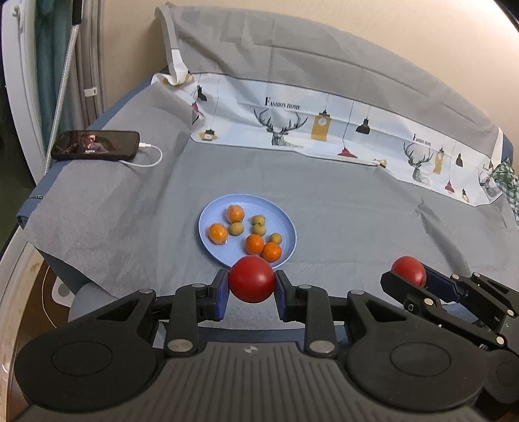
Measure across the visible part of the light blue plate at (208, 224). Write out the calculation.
True span ≈ 19.9 cm
Opposite edges: (198, 229), (295, 231)
Span in the image = √((295 - 198)² + (231 - 229)²) = 97 px
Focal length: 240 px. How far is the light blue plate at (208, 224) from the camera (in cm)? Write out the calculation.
Depth = focal length × true span / span in the image = 240 × 19.9 / 97 = 49.2 cm
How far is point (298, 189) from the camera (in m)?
0.630
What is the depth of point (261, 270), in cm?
13.3
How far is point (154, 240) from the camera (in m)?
0.422
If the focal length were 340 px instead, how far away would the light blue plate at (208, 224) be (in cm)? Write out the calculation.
Depth = focal length × true span / span in the image = 340 × 19.9 / 97 = 69.8 cm
